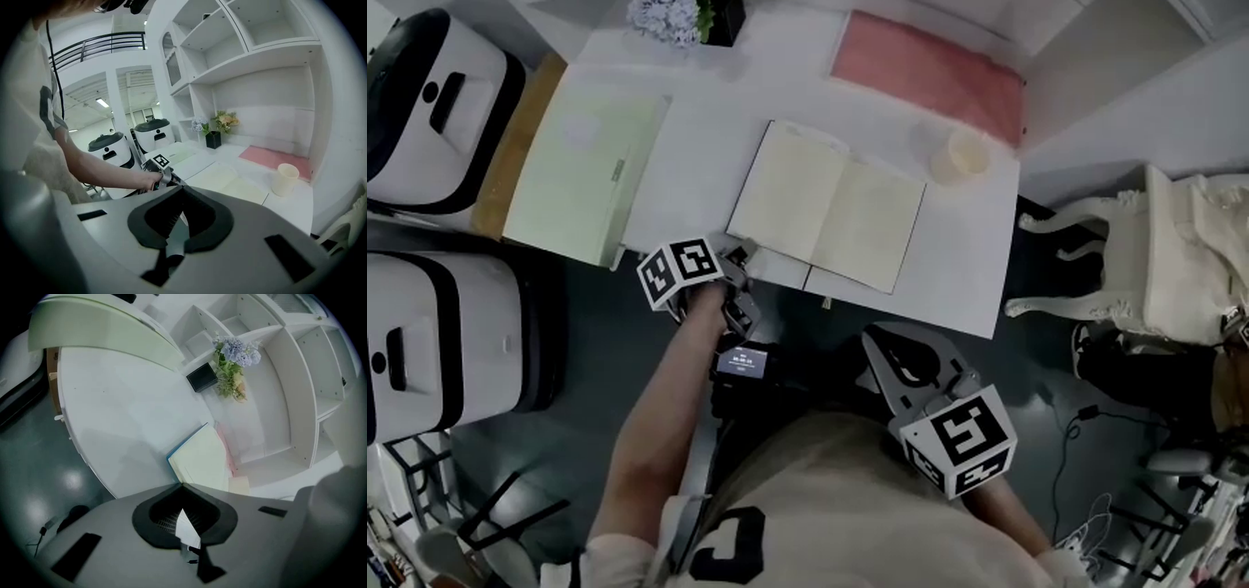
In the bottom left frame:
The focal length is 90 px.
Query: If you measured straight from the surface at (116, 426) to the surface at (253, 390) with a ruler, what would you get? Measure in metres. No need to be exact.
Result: approximately 0.63 metres
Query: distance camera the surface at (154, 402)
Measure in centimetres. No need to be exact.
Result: approximately 13 centimetres
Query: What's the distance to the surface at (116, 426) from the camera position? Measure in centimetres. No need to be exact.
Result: approximately 7 centimetres
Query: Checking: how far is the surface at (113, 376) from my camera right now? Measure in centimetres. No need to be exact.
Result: approximately 8 centimetres
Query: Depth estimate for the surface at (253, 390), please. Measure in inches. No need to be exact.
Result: approximately 15 inches
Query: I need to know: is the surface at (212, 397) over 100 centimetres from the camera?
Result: no
